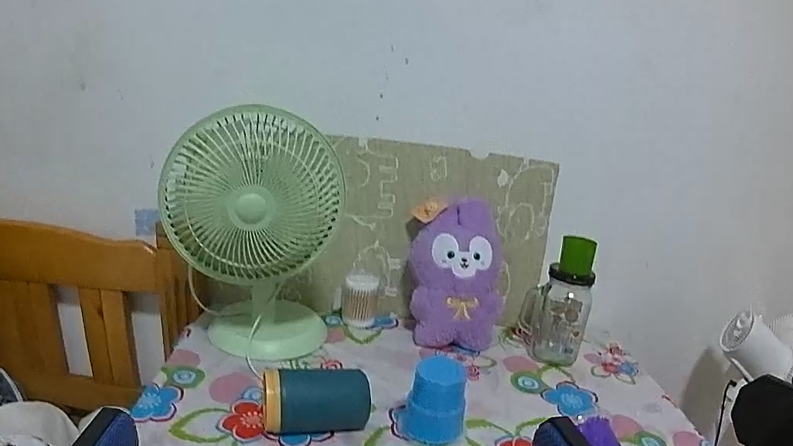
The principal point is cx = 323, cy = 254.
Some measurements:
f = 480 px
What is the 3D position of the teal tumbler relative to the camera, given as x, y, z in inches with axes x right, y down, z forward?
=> (-0.4, 5.0, 18.6)
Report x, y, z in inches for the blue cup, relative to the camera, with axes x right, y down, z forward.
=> (4.1, 5.0, 18.0)
